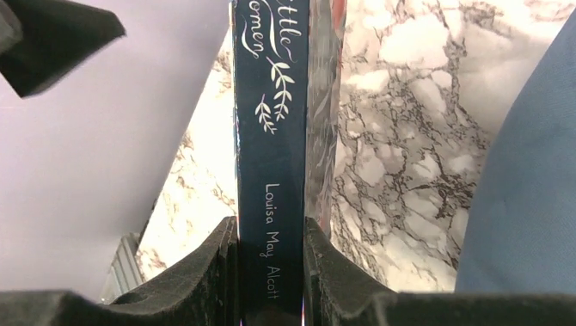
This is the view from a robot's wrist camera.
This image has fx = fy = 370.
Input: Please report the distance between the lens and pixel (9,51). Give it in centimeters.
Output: About 20.8 cm
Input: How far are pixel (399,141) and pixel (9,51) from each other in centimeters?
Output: About 25.0 cm
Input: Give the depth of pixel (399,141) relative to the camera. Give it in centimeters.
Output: About 27.4 cm
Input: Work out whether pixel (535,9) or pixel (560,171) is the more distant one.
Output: Pixel (535,9)
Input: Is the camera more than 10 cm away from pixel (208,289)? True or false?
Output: False
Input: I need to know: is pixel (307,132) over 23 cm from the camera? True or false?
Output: False
